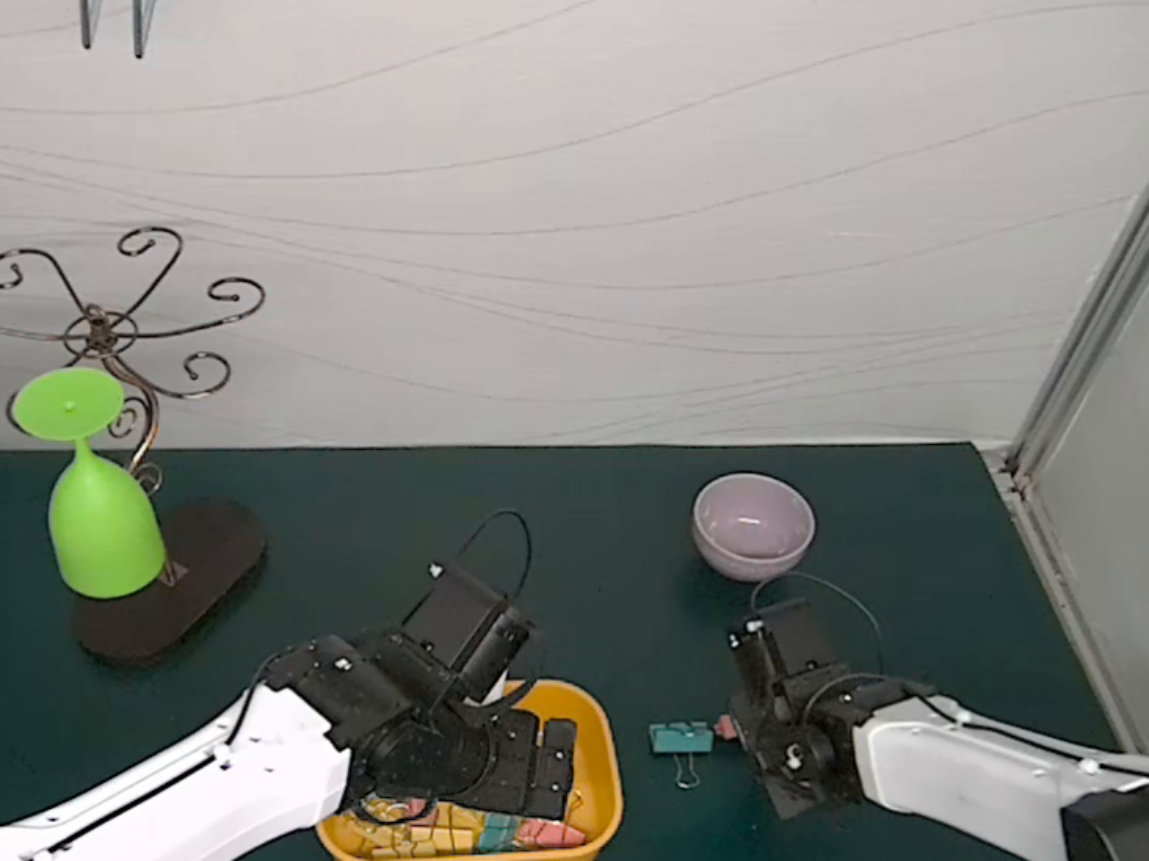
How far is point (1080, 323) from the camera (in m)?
1.138
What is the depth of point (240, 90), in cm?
94.3
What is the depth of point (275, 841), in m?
0.563
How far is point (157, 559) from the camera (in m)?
0.912
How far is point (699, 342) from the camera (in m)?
1.186
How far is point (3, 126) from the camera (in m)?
0.969
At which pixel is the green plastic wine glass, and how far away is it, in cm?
(108, 540), 87.0 cm
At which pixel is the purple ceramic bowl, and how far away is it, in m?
(751, 526), 1.147 m
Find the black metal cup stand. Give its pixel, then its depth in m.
(210, 549), 1.139 m
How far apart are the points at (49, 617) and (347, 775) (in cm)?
61.8
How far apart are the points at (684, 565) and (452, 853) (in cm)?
39.4
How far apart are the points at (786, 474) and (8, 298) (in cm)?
74.6
